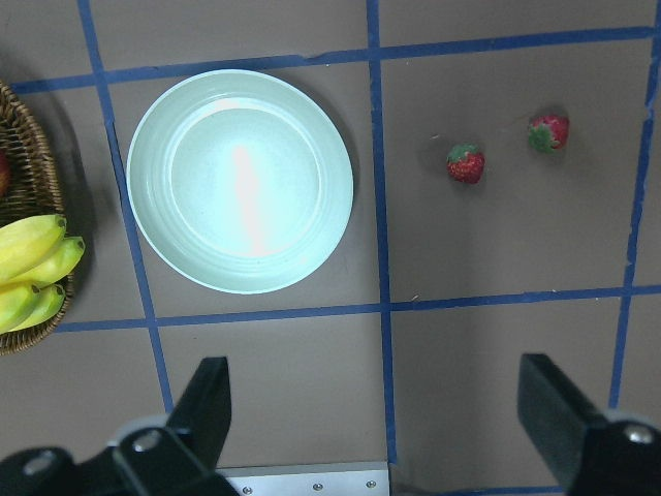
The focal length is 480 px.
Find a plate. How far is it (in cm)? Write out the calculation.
Pixel: (240, 180)
Opposite edges: (127, 181), (352, 181)
Size in pixels = 352 - 127 = 225 px
True size: about 19.7 cm
Distance from the camera = focal length * true size / size in pixels = 480 * 19.7 / 225 = 42.0 cm
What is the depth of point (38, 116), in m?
0.43
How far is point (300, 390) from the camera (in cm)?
51.6
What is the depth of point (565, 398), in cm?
11.5
